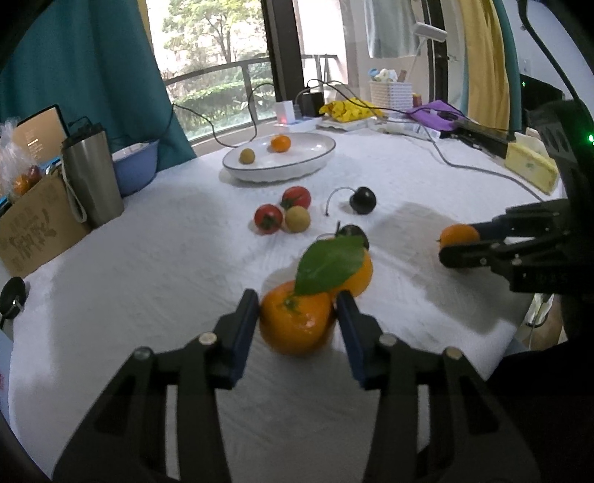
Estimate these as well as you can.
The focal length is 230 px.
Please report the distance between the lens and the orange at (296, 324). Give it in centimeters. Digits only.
9.7
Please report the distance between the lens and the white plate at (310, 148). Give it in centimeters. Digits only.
37.4
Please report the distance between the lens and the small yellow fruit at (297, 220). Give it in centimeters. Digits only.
20.3
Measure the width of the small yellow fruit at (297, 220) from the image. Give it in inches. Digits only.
0.9
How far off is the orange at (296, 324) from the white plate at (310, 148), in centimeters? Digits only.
34.1
